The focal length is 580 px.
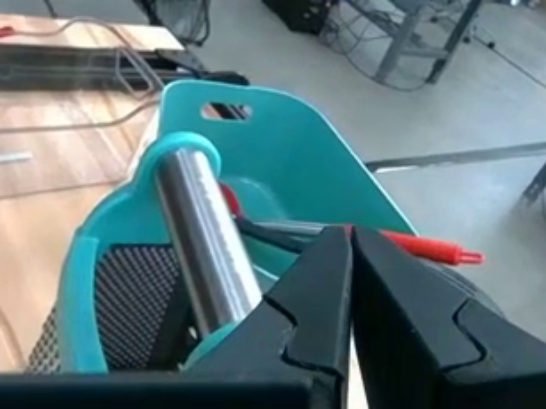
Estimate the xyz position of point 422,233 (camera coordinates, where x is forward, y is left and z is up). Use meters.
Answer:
(2.381, -0.620, -0.118)

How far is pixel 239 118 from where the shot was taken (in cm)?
63.0

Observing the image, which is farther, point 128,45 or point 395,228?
point 128,45

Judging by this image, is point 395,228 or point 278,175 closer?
point 395,228

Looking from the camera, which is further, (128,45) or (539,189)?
(539,189)

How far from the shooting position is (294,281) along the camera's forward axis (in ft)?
0.270

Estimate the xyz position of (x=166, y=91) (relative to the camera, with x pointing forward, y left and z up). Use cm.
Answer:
(55.9, 10.2, 11.0)

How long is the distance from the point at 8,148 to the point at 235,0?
3333 mm

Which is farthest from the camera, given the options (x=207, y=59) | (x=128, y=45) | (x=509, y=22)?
(x=509, y=22)

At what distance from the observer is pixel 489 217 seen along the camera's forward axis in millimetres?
2693

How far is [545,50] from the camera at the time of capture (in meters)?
5.239

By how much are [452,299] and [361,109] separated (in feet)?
9.998

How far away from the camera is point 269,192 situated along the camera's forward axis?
68.1 cm

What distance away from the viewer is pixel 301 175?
658 mm

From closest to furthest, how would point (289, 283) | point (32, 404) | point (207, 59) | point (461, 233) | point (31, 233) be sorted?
point (32, 404) → point (289, 283) → point (31, 233) → point (461, 233) → point (207, 59)

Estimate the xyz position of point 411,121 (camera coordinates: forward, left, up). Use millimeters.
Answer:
(3172, -777, 464)

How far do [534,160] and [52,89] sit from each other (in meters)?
3.331

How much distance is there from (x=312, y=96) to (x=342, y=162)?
2384 mm

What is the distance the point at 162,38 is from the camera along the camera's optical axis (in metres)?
0.900

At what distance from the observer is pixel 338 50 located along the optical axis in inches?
143.75

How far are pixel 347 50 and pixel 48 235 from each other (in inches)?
133.56

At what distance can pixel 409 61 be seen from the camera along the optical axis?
392.2cm

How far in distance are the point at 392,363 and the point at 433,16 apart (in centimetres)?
384.8
